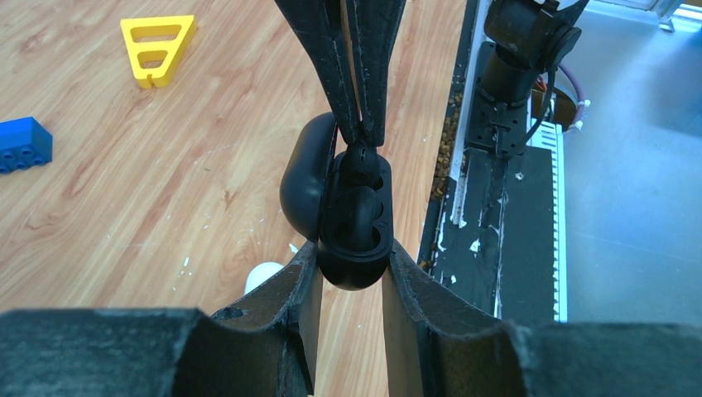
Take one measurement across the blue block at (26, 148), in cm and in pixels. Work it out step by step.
Actual span ≈ 5.2 cm
Endpoints: (26, 117), (26, 168)
Span in the image = 168 − 117 = 51 px
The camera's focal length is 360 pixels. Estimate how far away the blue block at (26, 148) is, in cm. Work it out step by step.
Distance from the camera = focal length × actual span / span in the image = 360 × 5.2 / 51 = 36.7 cm
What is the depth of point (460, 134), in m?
0.438
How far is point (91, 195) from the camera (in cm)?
36.3
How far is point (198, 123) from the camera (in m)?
0.419
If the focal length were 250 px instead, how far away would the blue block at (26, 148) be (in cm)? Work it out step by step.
Distance from the camera = focal length × actual span / span in the image = 250 × 5.2 / 51 = 25.5 cm
